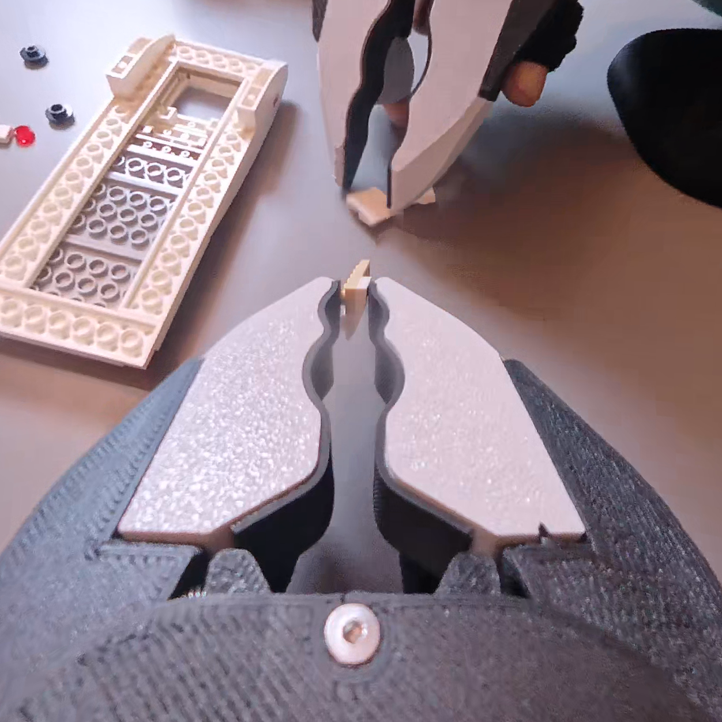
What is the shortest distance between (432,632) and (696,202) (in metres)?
0.259

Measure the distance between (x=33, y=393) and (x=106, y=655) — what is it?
0.132 meters

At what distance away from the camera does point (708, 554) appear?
0.529ft

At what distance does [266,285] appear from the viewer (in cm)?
17.9

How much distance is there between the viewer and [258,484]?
72 mm

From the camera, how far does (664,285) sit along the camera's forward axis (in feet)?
0.666

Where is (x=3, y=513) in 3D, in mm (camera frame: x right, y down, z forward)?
(-104, 43, 140)

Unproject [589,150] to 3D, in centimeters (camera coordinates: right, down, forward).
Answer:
(11.8, -11.0, 23.1)

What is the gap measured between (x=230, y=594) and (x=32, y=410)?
12.9 centimetres

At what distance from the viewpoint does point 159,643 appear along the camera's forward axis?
0.052m

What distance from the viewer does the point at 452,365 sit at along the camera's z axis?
9.5 cm

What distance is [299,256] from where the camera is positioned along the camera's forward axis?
0.186m

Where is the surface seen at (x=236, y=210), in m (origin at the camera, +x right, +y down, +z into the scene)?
(-0.053, -0.065, 0.191)

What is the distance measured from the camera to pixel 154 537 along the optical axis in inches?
2.58

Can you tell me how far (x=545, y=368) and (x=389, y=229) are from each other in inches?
3.35

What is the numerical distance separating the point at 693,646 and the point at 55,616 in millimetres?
74

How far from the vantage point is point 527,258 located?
0.657 feet
